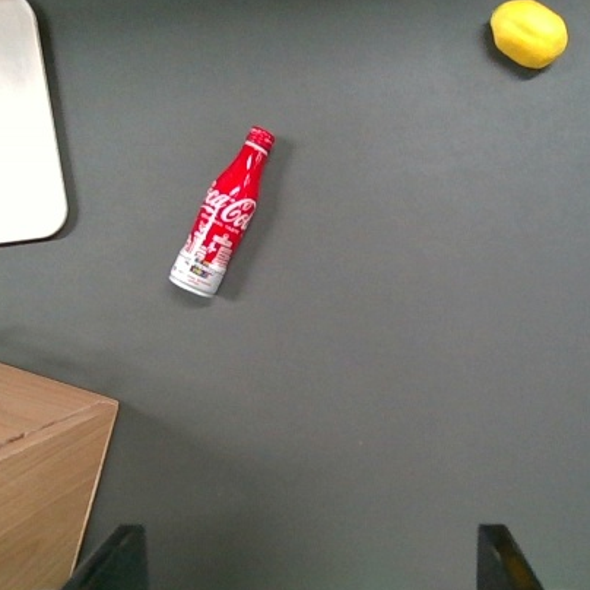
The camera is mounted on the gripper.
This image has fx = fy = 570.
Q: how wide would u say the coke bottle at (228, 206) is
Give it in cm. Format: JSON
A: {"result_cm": 4.9}
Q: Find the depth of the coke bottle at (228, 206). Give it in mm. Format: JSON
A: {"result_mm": 586}
